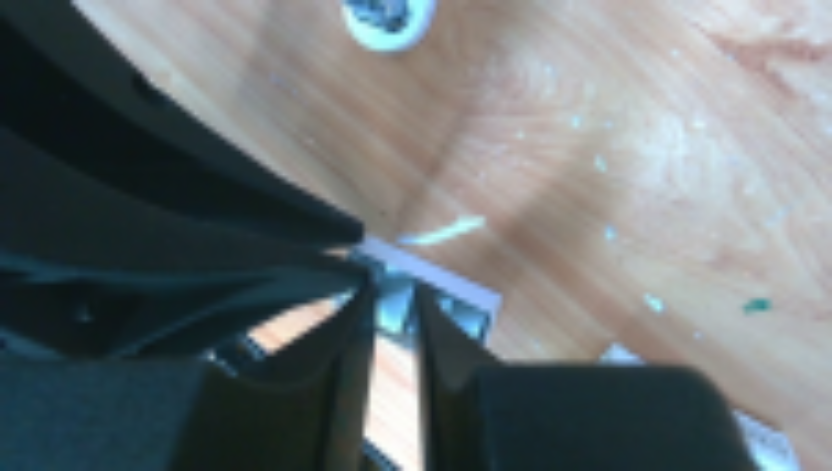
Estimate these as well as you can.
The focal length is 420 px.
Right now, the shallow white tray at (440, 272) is 1.7 centimeters from the gripper tips.
